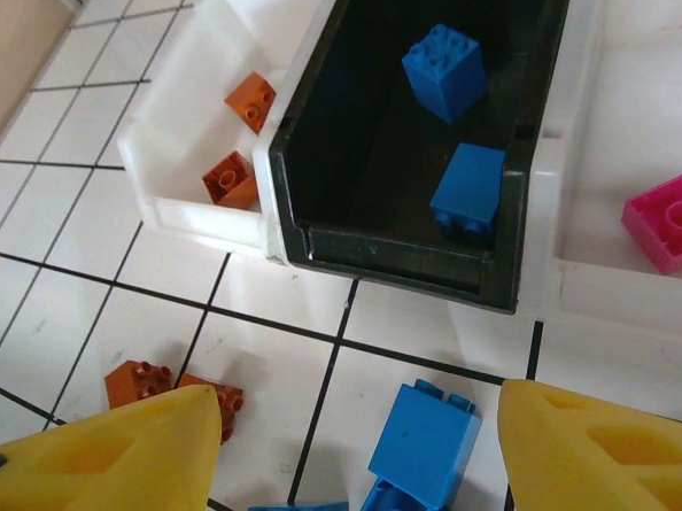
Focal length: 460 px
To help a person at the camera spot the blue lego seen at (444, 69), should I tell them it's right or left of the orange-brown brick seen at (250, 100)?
right
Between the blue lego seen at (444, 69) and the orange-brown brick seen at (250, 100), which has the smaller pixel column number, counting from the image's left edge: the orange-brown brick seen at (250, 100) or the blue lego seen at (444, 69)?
the orange-brown brick
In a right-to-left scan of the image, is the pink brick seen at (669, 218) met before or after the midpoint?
before
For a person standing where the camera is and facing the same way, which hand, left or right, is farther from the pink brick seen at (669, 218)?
left
